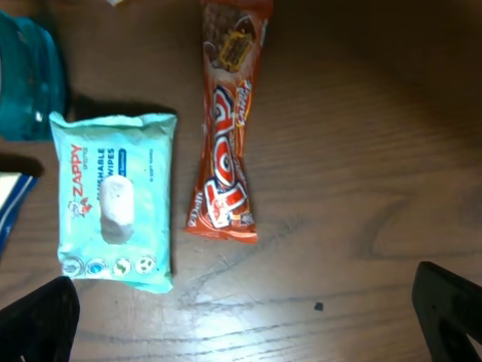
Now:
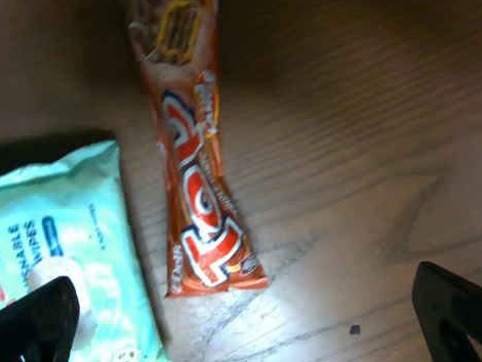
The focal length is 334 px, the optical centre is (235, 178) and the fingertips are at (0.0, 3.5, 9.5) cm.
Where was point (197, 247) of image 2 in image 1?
[214, 193]
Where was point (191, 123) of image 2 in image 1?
[229, 110]
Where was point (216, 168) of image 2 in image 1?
[239, 149]
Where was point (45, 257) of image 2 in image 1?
[114, 174]
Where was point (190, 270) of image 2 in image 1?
[205, 209]
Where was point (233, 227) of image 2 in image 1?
[241, 190]
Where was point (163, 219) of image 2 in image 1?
[192, 178]
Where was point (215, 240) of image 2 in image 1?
[227, 191]
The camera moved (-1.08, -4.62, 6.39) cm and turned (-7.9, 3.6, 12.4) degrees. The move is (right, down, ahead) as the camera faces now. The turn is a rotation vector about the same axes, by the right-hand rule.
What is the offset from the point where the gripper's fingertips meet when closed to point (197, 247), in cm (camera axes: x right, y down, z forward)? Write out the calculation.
In image 1: (214, 193)
Lens distortion: small
Without the rotation = (214, 193) rotated by (7.9, -3.6, -12.4) degrees = (192, 154)
Disparity in y = 154 - 247 = -93 px
Pixels from centre = 154 - 178 = -24 px
Depth = (focal length * move down - pixels from centre * move ahead) / disparity = (334 * (-4.62) - (-24) * 6.39) / (-93) = (-1543.08 - (-153.36)) / (-93) = -1389.72 / (-93) = 14.9 cm
Right of the camera = (x - centre x) * depth / focal length = (197 - 235) * 14.9 / 334 = -1.7 cm
Down from the camera = (y - centre y) * depth / focal length = (247 - 178) * 14.9 / 334 = 3.1 cm
From the fingertips = (right, down, depth) - fingertips = (-1.7, 3.1, 14.9) - (0.0, 3.5, 9.5) = (-1.7, -0.4, 5.4) cm
Would the fingertips close on that exact spot? no
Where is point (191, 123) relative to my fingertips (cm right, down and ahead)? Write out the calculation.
In image 1: (229, 110)
Lens distortion: small
Without the rotation = (229, 110) rotated by (7.9, -3.6, -12.4) degrees = (187, 66)
Disparity in y = 66 - 123 = -57 px
Pixels from centre = 66 - 178 = -112 px
Depth = (focal length * move down - pixels from centre * move ahead) / disparity = (334 * (-4.62) - (-112) * 6.39) / (-57) = (-1543.08 - (-715.68)) / (-57) = -827.4 / (-57) = 14.5 cm
Right of the camera = (x - centre x) * depth / focal length = (191 - 235) * 14.5 / 334 = -1.9 cm
Down from the camera = (y - centre y) * depth / focal length = (123 - 178) * 14.5 / 334 = -2.4 cm
From the fingertips = (right, down, depth) - fingertips = (-1.9, -2.4, 14.5) - (0.0, 3.5, 9.5) = (-1.9, -5.9, 5.0) cm
Would the fingertips close on that exact spot? no
